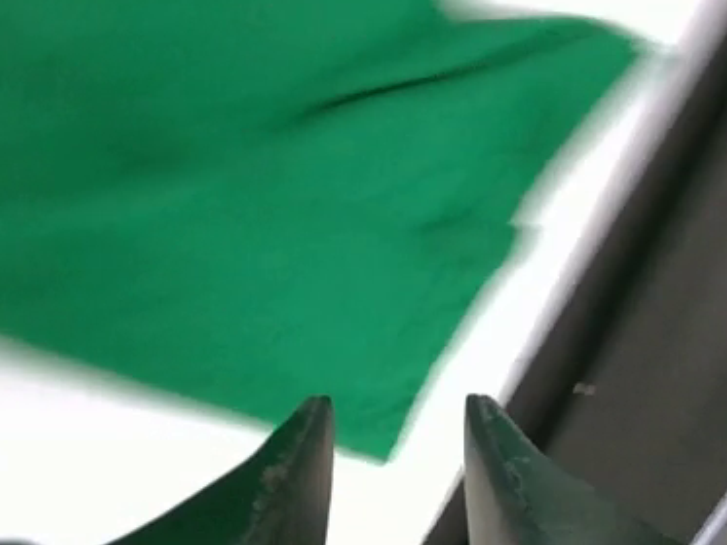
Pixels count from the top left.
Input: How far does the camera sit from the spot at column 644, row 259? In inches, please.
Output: 12.9
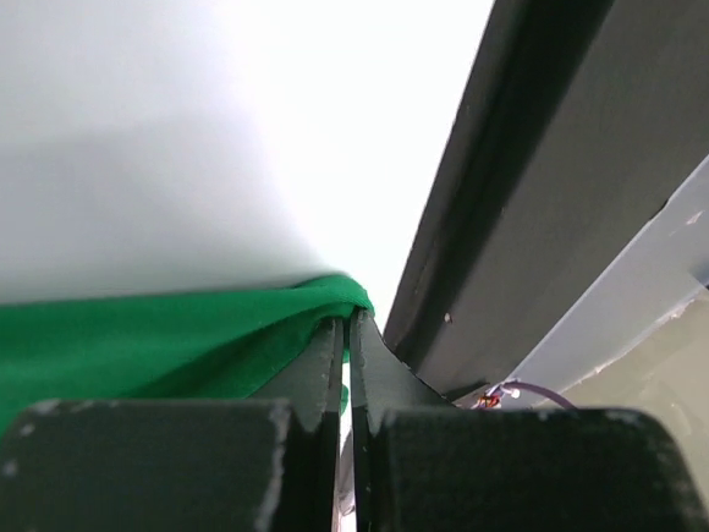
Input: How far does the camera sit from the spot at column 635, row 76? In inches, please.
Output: 5.5
